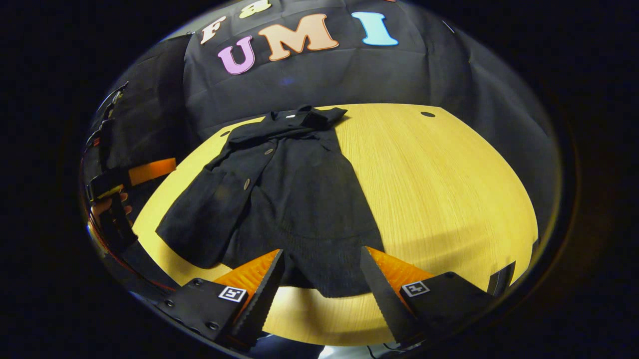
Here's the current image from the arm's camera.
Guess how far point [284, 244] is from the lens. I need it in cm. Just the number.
17.9
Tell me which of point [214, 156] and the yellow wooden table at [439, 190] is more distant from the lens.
point [214, 156]
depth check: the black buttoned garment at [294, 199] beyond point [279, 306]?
Yes
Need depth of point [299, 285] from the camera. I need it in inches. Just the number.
5.7
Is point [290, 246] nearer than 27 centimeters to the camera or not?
Yes
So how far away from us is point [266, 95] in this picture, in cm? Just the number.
69.9
